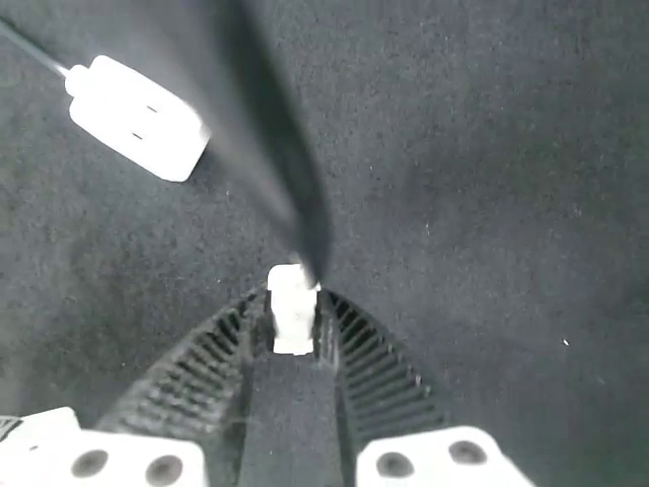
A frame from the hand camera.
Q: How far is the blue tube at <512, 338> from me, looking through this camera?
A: I don't see the blue tube anywhere in the frame.
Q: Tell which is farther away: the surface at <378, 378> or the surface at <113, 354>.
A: The surface at <113, 354>.
